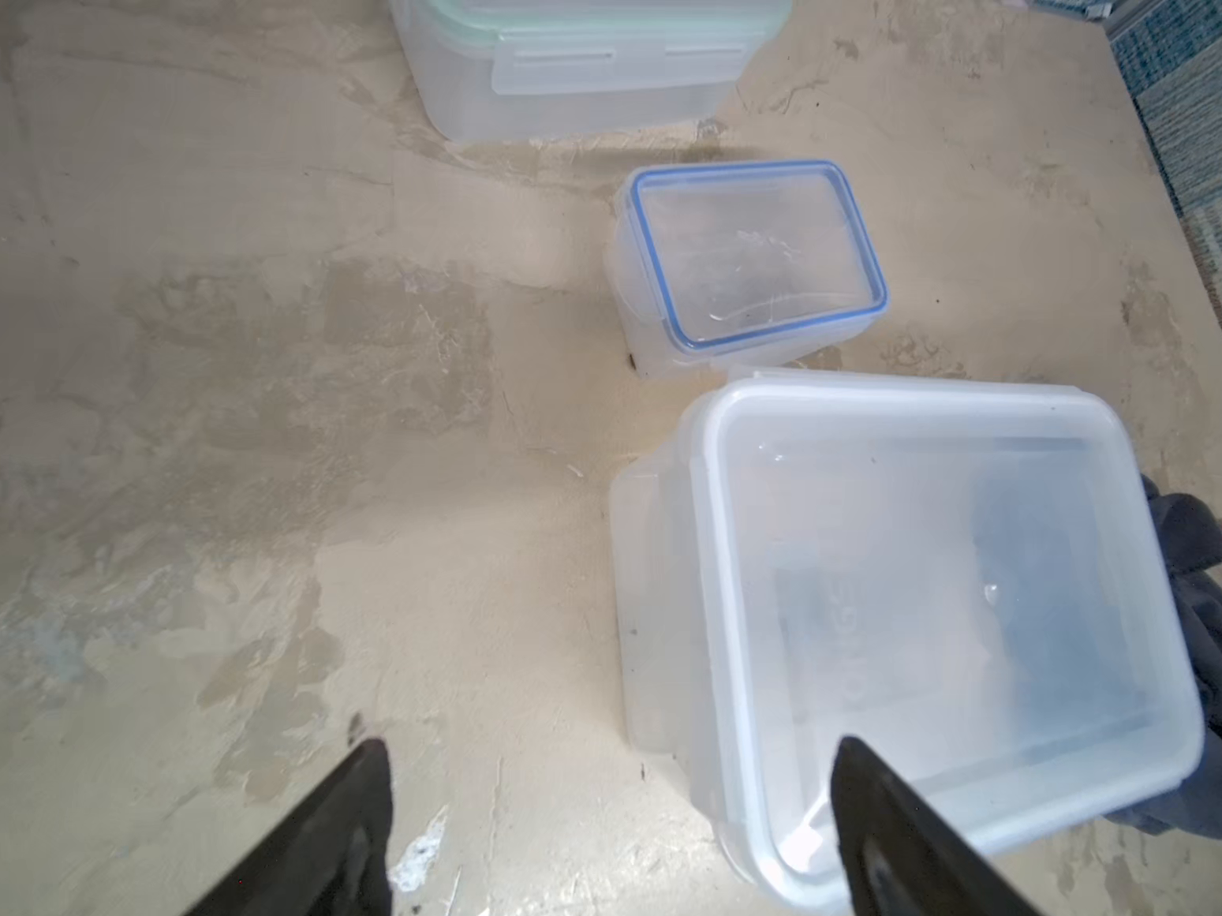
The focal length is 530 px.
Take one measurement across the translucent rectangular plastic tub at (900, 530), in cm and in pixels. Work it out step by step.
Physical span ~ 22.5 cm
Edges: (624, 690), (1157, 544)
Apparent span = sqrt((1157 - 624)**2 + (690 - 544)**2) = 553 px
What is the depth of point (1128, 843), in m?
0.324
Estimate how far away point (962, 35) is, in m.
0.457
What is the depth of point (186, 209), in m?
0.227
